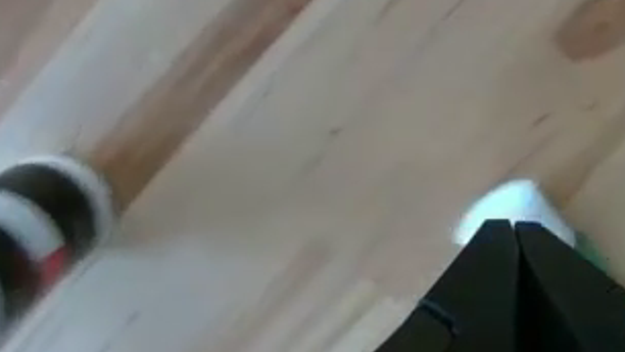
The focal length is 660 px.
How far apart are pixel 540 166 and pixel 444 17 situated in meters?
0.055

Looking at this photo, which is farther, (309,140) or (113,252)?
(113,252)

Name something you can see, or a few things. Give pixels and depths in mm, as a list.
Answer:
- cap [503, 203]: 200 mm

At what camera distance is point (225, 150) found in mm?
210

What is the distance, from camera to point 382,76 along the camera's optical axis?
19.6cm

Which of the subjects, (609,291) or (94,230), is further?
(94,230)

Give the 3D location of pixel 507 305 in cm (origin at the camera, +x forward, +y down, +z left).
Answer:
(7.3, 1.5, -2.2)

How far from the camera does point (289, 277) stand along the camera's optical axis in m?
0.220

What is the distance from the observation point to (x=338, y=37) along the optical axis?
194mm

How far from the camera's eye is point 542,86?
190 mm

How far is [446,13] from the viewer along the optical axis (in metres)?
0.187

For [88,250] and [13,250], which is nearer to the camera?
[13,250]

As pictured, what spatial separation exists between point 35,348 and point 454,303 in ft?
0.658

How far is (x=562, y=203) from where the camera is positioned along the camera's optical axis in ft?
0.657

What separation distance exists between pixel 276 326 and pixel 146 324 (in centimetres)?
4.2

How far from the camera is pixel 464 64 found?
191mm

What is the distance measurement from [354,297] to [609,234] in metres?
0.086

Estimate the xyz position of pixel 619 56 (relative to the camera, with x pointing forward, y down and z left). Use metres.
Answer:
(0.184, -0.036, -0.091)
